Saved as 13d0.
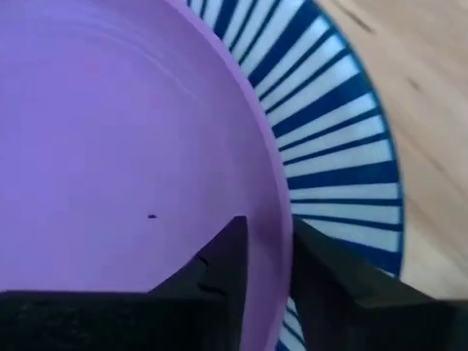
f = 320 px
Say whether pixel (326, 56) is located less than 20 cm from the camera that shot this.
Yes.
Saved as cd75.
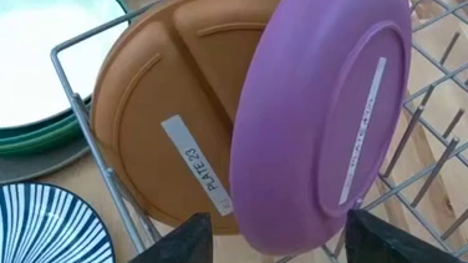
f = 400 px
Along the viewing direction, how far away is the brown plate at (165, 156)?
Maybe 25.0 cm.
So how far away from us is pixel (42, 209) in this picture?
Close to 37.6 cm.
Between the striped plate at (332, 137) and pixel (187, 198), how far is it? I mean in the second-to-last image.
About 5.9 cm.
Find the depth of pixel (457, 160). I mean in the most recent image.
38.0 cm from the camera.
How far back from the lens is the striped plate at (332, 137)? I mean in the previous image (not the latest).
I'd estimate 10.4 cm.
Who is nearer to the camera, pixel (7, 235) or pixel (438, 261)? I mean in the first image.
Pixel (438, 261) is closer.
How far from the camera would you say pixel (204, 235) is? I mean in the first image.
Estimated at 12.4 cm.
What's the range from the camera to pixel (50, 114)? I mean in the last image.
39.7 cm from the camera.
